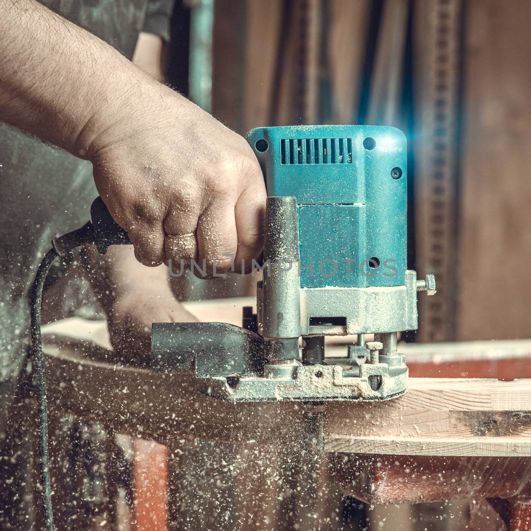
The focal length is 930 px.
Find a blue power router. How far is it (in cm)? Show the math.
Position in the image: (316, 276)
Edges: (264, 400), (376, 128)
Size in the image = √((376 − 264)² + (400 − 128)²) = 294 px
Real size ≈ 22.5 cm
Depth = focal length × real size / size in the image = 930 × 22.5 / 294 = 71.2 cm
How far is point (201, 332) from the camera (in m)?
0.711
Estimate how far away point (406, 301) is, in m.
0.725
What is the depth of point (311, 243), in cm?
71.0
